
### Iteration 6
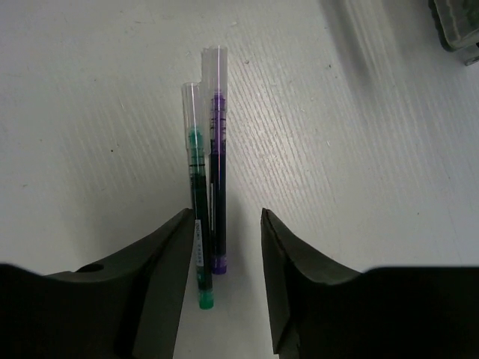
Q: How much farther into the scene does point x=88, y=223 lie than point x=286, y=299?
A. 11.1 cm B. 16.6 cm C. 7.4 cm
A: A

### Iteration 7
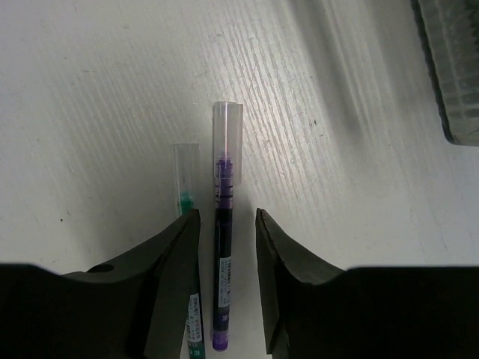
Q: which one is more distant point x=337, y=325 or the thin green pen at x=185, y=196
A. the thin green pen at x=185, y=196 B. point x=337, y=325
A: A

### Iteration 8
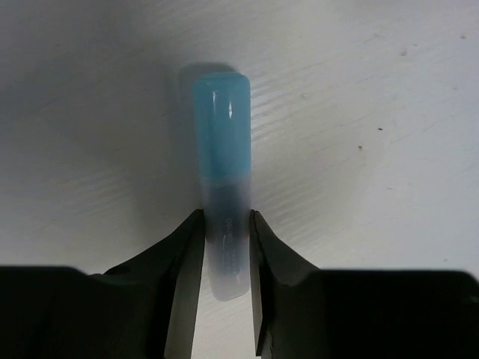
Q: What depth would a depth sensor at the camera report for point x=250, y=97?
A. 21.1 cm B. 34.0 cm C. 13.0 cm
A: C
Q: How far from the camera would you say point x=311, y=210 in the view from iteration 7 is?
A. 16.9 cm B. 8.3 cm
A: A
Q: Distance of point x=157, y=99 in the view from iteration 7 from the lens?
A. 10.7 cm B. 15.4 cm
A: B
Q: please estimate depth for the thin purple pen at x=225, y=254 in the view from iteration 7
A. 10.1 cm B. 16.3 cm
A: B
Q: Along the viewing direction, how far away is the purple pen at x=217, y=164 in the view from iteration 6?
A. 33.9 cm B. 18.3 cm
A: B
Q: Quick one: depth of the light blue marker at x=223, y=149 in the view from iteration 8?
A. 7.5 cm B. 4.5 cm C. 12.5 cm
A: C
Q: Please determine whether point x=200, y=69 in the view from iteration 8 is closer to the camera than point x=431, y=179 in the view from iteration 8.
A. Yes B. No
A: A
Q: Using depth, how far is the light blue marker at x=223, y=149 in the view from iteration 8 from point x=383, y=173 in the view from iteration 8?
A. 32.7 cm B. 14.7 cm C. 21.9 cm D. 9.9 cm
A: D
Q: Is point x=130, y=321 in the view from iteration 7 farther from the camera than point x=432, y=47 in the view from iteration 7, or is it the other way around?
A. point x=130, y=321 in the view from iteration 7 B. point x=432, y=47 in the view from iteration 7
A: B
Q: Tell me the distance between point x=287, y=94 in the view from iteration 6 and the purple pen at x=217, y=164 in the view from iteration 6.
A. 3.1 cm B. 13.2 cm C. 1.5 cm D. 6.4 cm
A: D
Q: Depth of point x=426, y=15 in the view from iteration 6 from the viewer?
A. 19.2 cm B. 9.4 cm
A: A
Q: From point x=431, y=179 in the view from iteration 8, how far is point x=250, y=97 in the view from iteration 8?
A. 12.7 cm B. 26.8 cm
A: A
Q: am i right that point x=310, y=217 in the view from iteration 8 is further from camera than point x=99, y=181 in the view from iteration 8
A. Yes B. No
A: A
